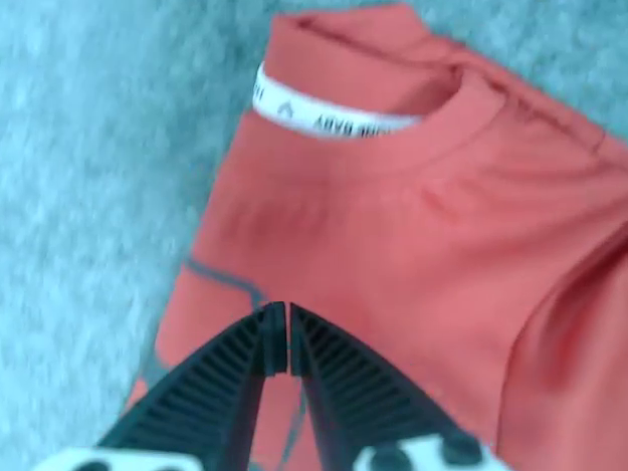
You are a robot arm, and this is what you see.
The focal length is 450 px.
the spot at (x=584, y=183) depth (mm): 152
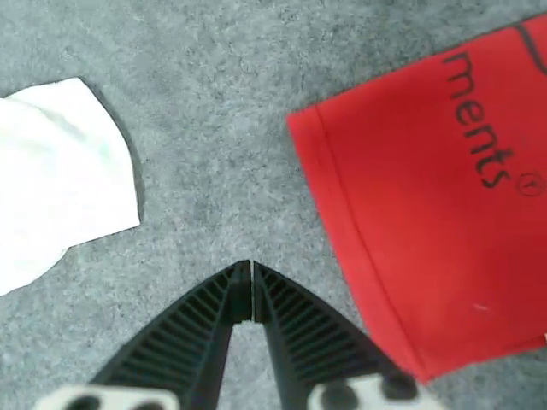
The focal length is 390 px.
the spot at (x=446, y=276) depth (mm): 187
